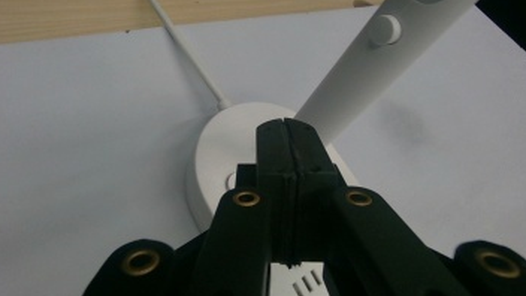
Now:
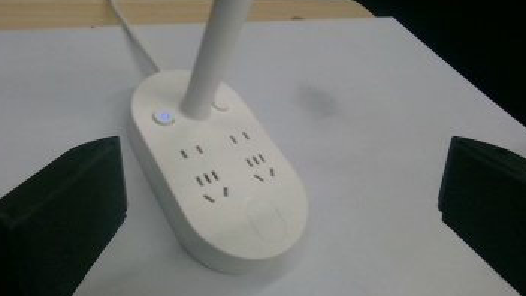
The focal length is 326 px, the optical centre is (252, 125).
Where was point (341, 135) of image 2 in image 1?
[435, 172]
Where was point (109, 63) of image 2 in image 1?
[153, 86]
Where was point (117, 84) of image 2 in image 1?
[165, 118]
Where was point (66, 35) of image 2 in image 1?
[96, 45]
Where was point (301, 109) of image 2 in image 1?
[385, 138]
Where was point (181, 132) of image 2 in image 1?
hidden
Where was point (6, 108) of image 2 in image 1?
[25, 168]
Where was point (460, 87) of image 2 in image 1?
out of view
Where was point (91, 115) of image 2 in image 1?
[137, 171]
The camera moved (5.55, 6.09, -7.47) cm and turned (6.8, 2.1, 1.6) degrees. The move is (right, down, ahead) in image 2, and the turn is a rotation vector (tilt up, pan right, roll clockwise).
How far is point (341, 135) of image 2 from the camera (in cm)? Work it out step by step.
In image 1: (435, 172)
Lens distortion: small
Corrected for the turn = (435, 172) rotated by (-6.8, -2.1, -1.6) degrees = (425, 206)
Shift in x = 425 - 341 = 84 px
Pixels from centre = 425 - 252 = 173 px
Depth = (focal length * move right - pixels from centre * move ahead) / shift = (326 * 5.55 - 173 * (-7.47)) / 84 = (1809.3 - (-1292.31)) / 84 = 3101.61 / 84 = 36.9 cm
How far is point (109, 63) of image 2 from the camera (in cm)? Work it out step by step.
In image 1: (153, 86)
Lens distortion: small
Corrected for the turn = (153, 86) rotated by (-6.8, -2.1, -1.6) degrees = (140, 128)
Shift in y = 128 - 63 = 65 px
Pixels from centre = 128 - 125 = 3 px
Depth = (focal length * move down - pixels from centre * move ahead) / shift = (326 * 6.09 - 3 * (-7.47)) / 65 = (1985.34 - (-22.41)) / 65 = 2007.75 / 65 = 30.9 cm
